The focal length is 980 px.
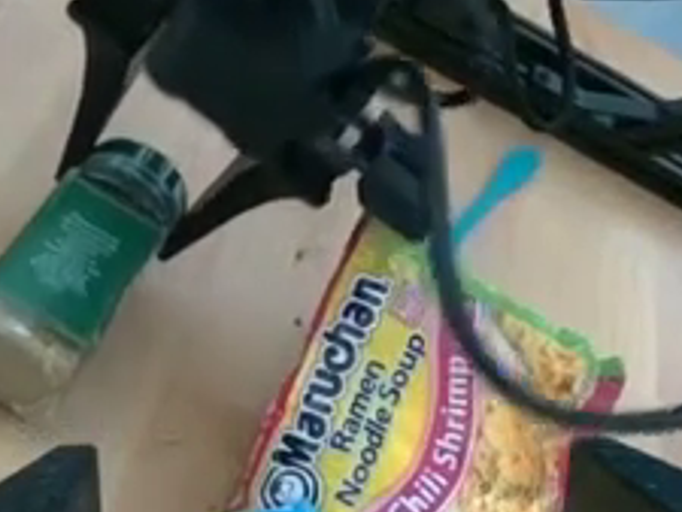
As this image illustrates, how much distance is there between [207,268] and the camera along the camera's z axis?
16.54 inches

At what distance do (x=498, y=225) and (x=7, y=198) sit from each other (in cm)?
26.3

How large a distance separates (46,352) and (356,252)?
12.2cm

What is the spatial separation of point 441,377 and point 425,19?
28.8 centimetres

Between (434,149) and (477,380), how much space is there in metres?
0.09

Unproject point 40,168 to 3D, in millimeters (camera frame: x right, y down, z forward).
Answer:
(-128, -37, 410)

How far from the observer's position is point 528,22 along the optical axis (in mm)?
632

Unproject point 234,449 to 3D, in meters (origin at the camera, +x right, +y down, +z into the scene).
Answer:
(-0.041, 0.074, 0.371)

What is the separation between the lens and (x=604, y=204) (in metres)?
0.60

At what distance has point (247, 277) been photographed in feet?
1.40

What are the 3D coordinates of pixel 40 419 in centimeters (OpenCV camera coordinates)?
(-10.7, 5.9, 34.0)

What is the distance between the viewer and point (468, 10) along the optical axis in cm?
57.8

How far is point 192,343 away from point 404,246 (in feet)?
0.30

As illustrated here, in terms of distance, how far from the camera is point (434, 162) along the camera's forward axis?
349 mm

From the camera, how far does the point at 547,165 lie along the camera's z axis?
1.947 ft

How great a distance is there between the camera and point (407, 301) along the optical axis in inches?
14.48

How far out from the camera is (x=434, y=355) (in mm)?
364

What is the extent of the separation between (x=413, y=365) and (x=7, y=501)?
0.28 meters
